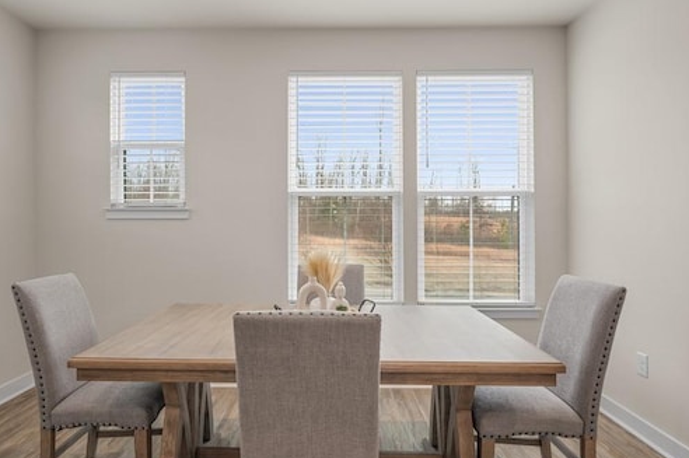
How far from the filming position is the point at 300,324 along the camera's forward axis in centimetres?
142

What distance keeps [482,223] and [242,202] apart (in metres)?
1.85

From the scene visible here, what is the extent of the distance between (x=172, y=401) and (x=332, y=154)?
2.38m

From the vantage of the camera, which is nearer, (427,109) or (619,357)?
(619,357)

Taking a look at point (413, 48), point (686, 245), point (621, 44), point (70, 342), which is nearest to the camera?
point (70, 342)

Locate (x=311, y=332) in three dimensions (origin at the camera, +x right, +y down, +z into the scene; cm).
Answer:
(-10, 30, 142)

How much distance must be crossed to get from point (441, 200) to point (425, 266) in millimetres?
524

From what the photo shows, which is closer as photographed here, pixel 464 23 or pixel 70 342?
pixel 70 342

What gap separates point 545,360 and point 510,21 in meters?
2.88

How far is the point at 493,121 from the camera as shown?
3.90 meters

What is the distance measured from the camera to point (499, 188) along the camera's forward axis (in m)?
3.90

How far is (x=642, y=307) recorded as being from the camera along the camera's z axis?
2982mm

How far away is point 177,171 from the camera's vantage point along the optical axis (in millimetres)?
3754

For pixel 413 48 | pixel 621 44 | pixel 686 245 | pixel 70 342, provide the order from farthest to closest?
1. pixel 413 48
2. pixel 621 44
3. pixel 686 245
4. pixel 70 342

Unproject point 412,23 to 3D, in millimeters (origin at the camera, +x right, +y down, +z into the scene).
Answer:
(493, -1513, 3710)

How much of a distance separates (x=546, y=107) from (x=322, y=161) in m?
1.75

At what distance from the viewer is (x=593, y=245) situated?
3.52 metres

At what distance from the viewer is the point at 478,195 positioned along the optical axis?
12.8ft

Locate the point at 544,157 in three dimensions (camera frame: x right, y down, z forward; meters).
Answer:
(1.51, -0.54, 3.88)

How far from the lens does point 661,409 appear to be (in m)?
2.79

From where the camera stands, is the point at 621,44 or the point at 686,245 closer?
the point at 686,245

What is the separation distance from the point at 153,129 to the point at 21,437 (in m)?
2.26

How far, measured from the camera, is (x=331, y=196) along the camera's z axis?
3835 mm
